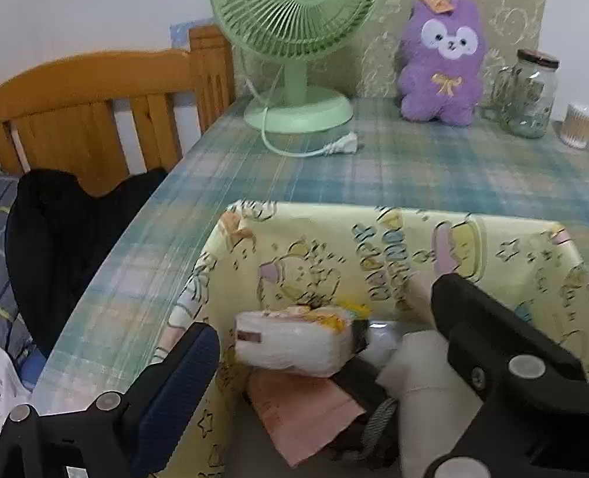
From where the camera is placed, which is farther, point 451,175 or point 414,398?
point 451,175

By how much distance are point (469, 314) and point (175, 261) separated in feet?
0.90

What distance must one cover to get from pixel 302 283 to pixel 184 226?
174mm

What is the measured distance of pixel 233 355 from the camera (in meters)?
0.18

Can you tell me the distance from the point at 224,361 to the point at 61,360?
0.16 meters

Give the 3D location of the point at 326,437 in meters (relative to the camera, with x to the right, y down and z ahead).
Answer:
(0.010, 0.080, 0.130)

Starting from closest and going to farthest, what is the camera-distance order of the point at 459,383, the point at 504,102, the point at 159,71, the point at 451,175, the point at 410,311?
the point at 459,383
the point at 410,311
the point at 451,175
the point at 504,102
the point at 159,71

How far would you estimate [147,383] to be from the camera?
0.08 meters

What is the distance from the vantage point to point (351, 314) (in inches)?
6.97

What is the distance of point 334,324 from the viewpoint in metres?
0.15

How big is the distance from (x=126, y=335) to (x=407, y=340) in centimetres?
20.3

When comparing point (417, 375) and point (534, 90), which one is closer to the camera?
point (417, 375)

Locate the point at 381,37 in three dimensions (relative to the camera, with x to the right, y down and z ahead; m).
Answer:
(0.137, -0.343, 0.532)

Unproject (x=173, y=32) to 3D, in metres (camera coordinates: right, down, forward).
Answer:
(-0.245, -0.378, 0.572)

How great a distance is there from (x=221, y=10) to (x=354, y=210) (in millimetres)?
313

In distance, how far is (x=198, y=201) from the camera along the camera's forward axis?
37.7cm

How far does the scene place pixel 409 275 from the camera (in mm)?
200

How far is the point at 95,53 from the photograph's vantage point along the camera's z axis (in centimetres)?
60.5

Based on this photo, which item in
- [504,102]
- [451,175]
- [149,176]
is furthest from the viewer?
[149,176]

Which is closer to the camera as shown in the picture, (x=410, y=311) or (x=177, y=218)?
(x=410, y=311)

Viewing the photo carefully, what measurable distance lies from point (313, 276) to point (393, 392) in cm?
8.3

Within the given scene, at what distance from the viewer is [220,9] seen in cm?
34.3

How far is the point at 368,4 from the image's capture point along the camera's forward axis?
0.38 metres
